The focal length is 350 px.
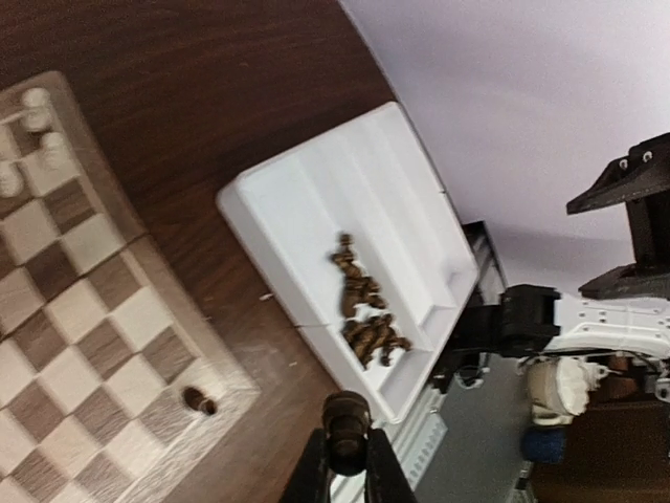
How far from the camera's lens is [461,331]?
452 mm

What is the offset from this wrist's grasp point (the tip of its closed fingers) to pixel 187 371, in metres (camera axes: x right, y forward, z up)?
(-0.105, 0.119, -0.020)

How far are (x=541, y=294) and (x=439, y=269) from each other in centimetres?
14.8

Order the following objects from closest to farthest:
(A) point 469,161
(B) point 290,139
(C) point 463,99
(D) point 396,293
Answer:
(B) point 290,139, (D) point 396,293, (C) point 463,99, (A) point 469,161

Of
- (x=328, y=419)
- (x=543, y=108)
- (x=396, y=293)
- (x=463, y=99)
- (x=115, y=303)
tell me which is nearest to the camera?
(x=328, y=419)

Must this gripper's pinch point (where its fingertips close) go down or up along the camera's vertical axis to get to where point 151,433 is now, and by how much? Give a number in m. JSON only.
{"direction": "down", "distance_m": 0.057}

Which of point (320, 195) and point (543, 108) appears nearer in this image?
point (320, 195)

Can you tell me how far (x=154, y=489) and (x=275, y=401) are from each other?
12.8 centimetres

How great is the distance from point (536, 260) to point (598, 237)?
0.13m

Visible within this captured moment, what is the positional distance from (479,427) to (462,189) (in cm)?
41.0

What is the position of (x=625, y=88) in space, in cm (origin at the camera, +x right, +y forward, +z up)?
(39.6, 34.7, 24.3)

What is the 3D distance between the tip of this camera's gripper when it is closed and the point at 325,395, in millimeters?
237

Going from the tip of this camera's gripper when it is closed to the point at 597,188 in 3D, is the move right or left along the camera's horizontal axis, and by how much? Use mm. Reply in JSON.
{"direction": "right", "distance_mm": 129}

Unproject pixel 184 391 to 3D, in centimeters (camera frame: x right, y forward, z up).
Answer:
(-10.6, 20.7, -8.6)

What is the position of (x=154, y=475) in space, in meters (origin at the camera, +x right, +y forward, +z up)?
(-0.124, 0.179, -0.139)

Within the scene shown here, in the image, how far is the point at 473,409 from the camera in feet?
1.64

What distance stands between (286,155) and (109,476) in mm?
270

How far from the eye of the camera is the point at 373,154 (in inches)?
15.33

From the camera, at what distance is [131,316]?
0.19 meters

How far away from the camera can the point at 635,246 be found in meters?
0.17

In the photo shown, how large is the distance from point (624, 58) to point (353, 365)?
0.53 m

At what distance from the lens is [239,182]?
9.69 inches

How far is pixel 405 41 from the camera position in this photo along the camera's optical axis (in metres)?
0.49

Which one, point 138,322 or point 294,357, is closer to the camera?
point 138,322

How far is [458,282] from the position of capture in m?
0.48

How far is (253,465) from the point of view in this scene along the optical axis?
0.25 metres

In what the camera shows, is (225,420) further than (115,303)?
Yes
